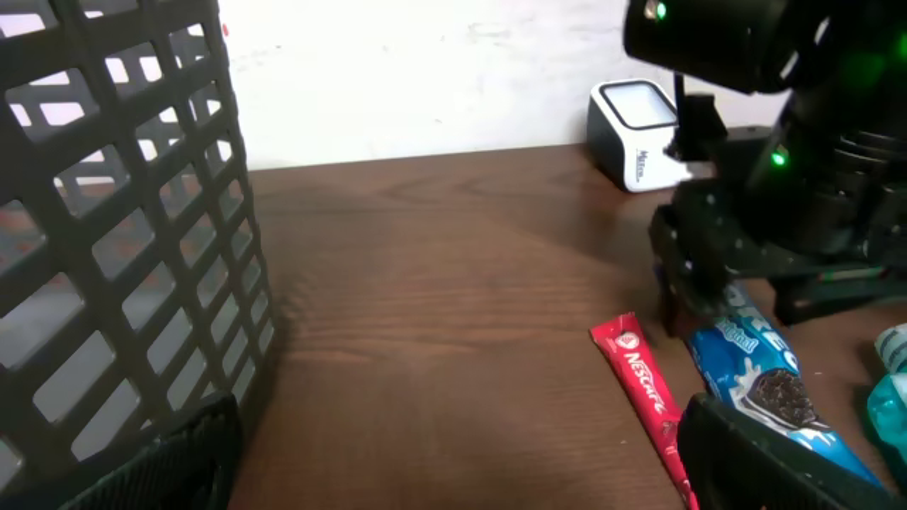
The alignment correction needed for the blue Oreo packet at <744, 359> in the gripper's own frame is 17.3 centimetres right and 10.4 centimetres down.
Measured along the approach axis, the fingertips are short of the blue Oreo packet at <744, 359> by 14.9 centimetres.
